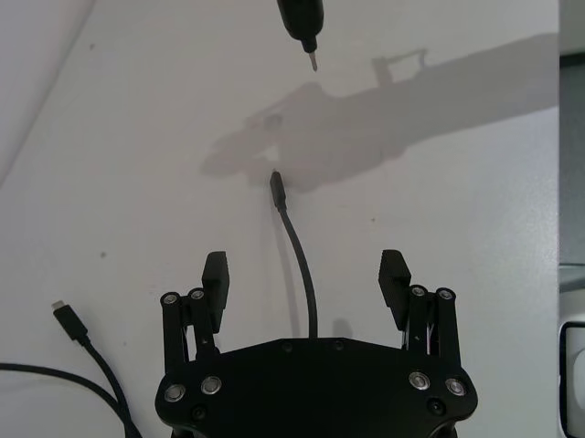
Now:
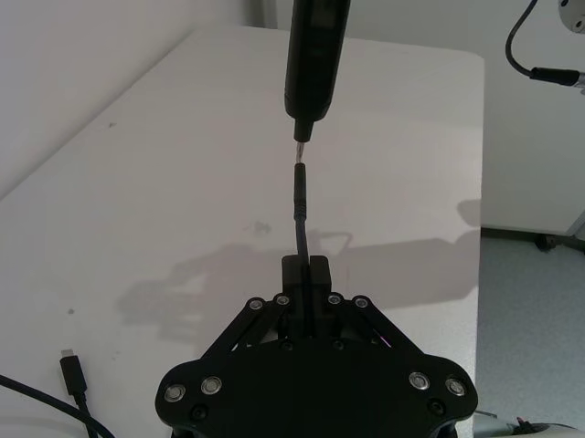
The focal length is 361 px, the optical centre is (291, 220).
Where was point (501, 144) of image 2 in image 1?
out of view
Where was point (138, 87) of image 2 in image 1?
out of view
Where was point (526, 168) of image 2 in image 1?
out of view
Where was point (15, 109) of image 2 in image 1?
out of view
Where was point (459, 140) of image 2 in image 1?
out of view
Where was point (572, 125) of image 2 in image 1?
out of view
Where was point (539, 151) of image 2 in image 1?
out of view
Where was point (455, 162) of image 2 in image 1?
out of view
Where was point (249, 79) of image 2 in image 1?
out of view
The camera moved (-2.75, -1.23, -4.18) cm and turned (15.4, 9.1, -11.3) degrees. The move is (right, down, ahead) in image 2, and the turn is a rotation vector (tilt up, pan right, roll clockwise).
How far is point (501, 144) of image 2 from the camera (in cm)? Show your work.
In image 1: out of view, so can't triangulate
Depth ~ 102.2 cm
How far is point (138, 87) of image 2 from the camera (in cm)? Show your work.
In image 1: out of view, so can't triangulate
Depth ~ 57.9 cm
